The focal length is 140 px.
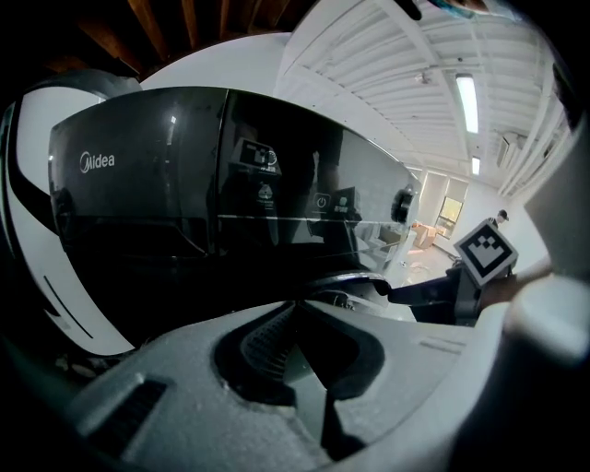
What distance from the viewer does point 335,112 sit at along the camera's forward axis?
9.097ft

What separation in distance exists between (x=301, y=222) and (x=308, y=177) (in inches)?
1.61

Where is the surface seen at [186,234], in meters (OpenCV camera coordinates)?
(-0.086, 0.002, 0.096)

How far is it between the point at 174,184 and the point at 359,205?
0.174 m

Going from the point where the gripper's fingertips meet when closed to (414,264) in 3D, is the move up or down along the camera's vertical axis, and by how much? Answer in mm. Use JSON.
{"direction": "down", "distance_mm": 588}

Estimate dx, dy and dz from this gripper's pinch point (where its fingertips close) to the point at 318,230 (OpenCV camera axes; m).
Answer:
(0.016, -0.056, 0.027)

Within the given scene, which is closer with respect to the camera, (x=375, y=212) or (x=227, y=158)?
(x=227, y=158)

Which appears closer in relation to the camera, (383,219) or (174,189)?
(174,189)

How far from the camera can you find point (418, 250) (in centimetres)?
295.2

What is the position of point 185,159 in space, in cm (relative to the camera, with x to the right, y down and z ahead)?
(-7.9, -5.4, 7.9)

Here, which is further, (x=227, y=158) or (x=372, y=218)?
(x=372, y=218)

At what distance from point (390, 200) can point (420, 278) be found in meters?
2.752

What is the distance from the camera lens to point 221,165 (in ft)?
0.303

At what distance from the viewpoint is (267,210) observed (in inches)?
4.49

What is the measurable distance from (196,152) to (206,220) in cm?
5.2

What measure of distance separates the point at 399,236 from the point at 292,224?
247 millimetres

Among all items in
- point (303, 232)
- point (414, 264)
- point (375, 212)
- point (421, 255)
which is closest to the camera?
point (303, 232)

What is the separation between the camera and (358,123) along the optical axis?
301.0 cm

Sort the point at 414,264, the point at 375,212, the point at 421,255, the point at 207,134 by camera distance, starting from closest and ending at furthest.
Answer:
the point at 207,134 → the point at 375,212 → the point at 414,264 → the point at 421,255

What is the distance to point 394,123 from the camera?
7.752 feet

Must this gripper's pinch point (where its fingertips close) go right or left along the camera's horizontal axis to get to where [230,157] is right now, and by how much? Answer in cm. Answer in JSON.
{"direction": "left", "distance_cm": 5.6}

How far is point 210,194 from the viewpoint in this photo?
96 millimetres

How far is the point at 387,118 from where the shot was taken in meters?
2.302

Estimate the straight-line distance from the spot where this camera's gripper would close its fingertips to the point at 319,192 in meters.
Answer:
0.090

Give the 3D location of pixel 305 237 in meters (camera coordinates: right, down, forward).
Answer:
(0.011, 0.005, 0.133)

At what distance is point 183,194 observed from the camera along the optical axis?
0.285 feet

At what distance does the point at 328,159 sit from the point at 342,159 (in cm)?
1.6
